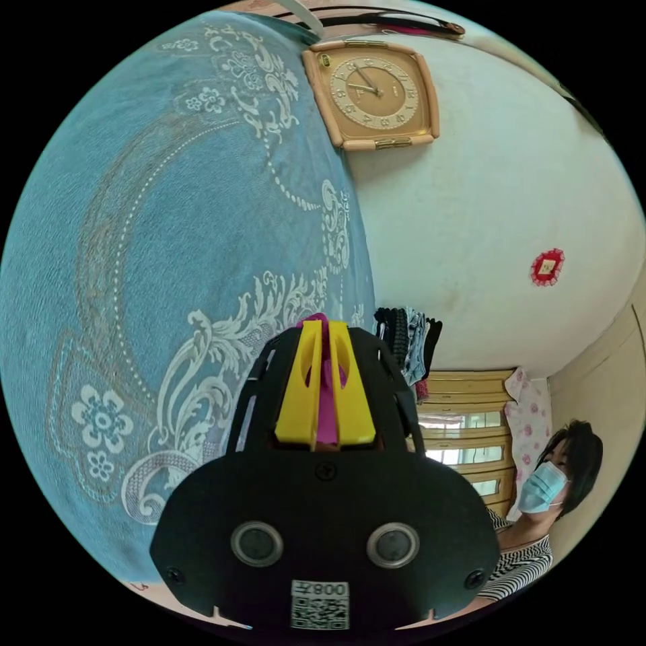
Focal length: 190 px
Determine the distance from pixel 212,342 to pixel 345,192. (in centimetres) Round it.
About 85 centimetres
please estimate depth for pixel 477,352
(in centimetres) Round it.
About 208 centimetres
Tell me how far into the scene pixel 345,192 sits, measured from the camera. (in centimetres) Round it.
About 72 centimetres
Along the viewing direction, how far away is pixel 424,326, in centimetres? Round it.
About 147 centimetres
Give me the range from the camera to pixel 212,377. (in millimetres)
About 197 millimetres
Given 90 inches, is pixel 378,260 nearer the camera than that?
Yes
